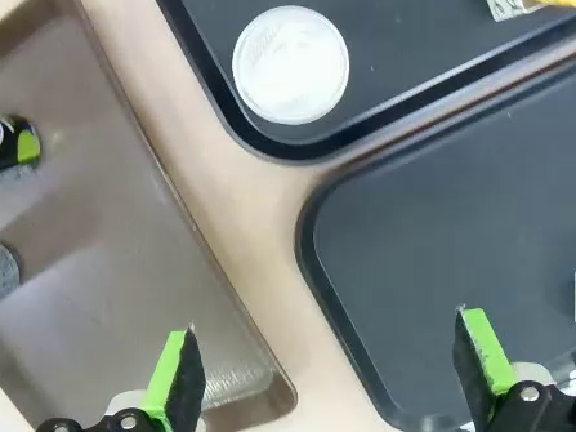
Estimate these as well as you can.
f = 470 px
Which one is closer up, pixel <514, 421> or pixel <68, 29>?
pixel <514, 421>
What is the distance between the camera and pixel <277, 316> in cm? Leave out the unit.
37.0
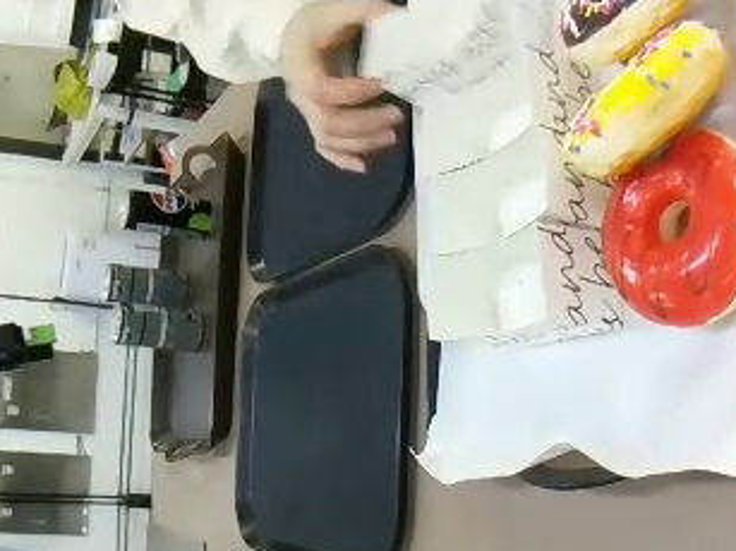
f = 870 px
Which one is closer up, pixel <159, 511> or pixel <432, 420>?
pixel <432, 420>
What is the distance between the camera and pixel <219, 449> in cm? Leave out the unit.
99.8
